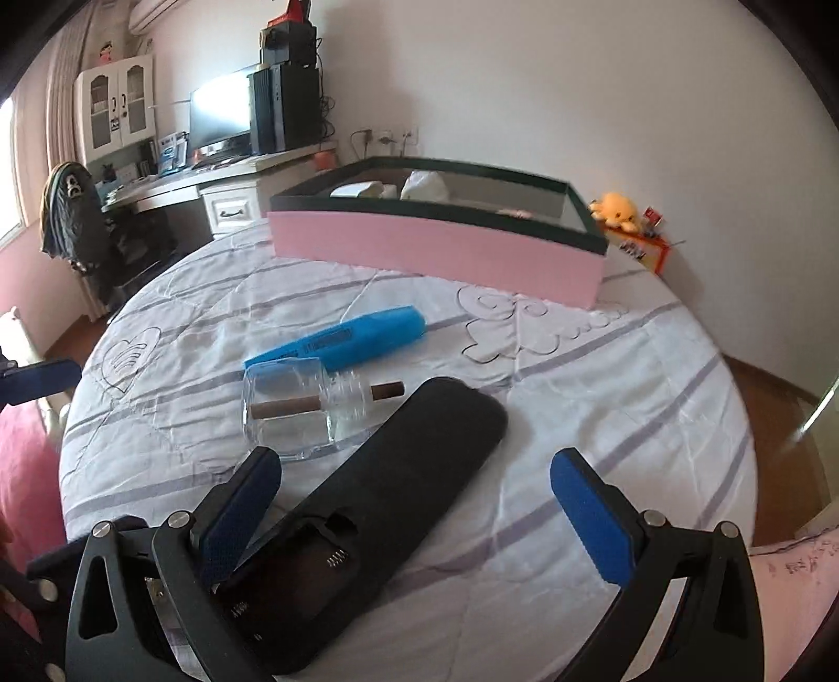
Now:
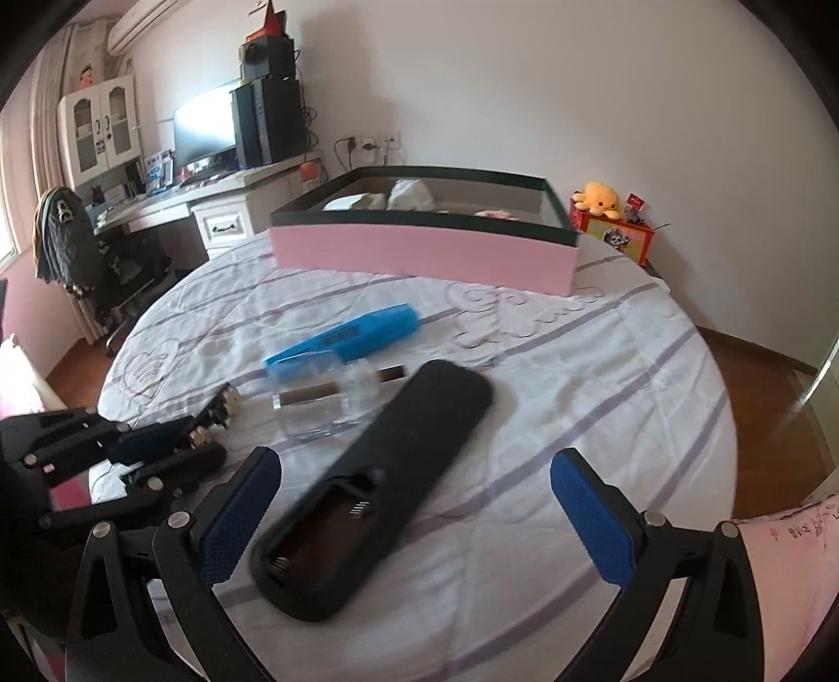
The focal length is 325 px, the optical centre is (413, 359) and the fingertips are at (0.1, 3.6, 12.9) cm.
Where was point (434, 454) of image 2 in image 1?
[431, 494]
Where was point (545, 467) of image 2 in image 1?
[560, 514]
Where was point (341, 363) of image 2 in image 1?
[325, 374]
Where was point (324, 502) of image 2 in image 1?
[296, 544]
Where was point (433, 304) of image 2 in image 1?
[442, 309]
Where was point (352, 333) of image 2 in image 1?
[345, 337]
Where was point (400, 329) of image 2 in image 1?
[401, 335]
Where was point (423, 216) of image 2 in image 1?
[437, 210]
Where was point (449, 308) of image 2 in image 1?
[459, 315]
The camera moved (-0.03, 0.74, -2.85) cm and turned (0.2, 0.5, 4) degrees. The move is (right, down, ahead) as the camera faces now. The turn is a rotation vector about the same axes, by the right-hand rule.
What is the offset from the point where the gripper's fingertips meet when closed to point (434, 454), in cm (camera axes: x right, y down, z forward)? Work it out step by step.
In image 1: (431, 494)
Lens distortion: too large to triangulate
Depth ~ 14.0 cm
Right of the camera = (x - centre x) * depth / focal length = (434 - 413) * 14.0 / 325 = 0.9 cm
Down from the camera = (y - centre y) * depth / focal length = (454 - 359) * 14.0 / 325 = 4.1 cm
From the fingertips = (right, down, depth) - fingertips = (0.9, 4.1, 14.0) - (0.1, 3.6, 12.9) = (0.8, 0.5, 1.1) cm
Would the fingertips close on that exact spot? maybe
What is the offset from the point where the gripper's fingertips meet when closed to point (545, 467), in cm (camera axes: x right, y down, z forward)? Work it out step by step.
In image 1: (560, 514)
Lens distortion: too large to triangulate
Depth ~ 13.6 cm
Right of the camera ~ 6.1 cm
Down from the camera ~ 5.0 cm
From the fingertips = (right, down, depth) - fingertips = (6.1, 5.0, 13.6) - (0.1, 3.6, 12.9) = (6.0, 1.4, 0.7) cm
Would the fingertips close on that exact spot? no
